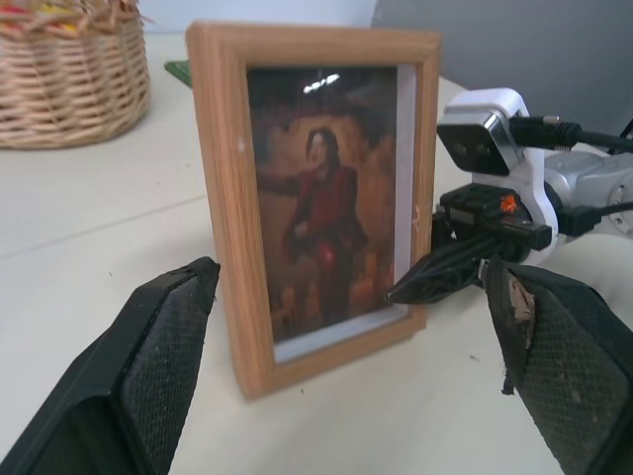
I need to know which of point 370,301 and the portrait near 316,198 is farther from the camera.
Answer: Point 370,301.
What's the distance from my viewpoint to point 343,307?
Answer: Approximately 22.0 cm.
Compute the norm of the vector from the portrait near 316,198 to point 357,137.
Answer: Approximately 3.6 cm.
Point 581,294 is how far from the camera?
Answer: Approximately 7.3 cm.
